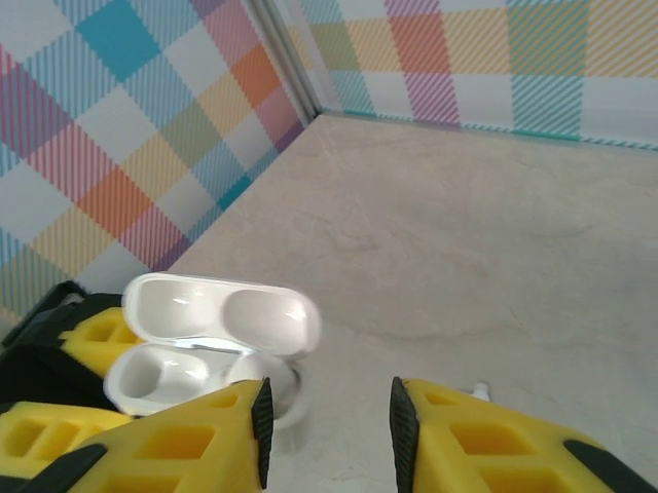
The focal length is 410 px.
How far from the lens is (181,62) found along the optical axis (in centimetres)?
66.2

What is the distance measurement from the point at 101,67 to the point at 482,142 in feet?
1.863

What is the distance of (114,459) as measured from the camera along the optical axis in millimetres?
59

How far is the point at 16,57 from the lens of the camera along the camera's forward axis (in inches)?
20.30

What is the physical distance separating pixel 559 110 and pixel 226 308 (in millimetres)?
570

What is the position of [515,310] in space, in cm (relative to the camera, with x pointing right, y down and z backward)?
(19.6, 6.5, -41.2)

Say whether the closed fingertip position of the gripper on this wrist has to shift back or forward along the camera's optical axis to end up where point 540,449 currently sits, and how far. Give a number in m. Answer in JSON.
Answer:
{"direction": "back", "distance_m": 0.033}

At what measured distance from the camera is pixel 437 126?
0.674 meters

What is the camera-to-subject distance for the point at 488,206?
510mm

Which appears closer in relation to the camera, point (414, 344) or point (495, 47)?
point (414, 344)

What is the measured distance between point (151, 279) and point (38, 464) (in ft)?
0.181

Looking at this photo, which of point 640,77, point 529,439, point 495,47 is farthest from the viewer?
point 495,47

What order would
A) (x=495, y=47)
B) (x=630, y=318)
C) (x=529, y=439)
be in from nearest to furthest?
(x=529, y=439) < (x=630, y=318) < (x=495, y=47)

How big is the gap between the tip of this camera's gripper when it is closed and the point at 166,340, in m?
0.056

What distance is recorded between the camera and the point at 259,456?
0.276ft

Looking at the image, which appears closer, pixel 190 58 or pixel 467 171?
pixel 467 171

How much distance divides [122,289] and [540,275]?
64.9 cm

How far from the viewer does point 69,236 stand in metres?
0.620

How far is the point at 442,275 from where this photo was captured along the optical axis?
472 millimetres

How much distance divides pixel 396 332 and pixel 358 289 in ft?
0.266

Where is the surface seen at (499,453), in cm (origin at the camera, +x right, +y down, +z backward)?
(3.1, 3.6, -7.0)

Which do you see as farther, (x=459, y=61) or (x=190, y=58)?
(x=190, y=58)

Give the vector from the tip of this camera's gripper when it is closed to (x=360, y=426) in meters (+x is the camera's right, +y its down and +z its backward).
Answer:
(0.034, 0.143, -0.307)

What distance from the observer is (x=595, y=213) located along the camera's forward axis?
447mm

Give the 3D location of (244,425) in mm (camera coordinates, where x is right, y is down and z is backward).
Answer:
(-14, 31, -71)

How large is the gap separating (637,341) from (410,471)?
1.252ft

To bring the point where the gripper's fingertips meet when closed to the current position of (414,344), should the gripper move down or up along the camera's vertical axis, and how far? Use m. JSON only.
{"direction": "down", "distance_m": 0.069}
